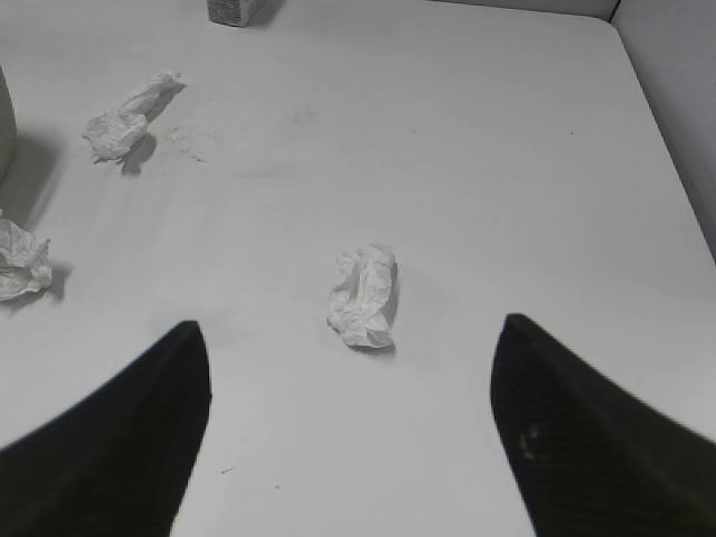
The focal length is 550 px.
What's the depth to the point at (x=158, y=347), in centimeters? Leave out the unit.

10

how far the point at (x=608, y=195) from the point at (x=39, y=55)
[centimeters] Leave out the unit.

53

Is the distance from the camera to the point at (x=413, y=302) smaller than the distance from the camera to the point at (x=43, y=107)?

Yes.

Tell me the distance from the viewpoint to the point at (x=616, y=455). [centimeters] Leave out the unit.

7

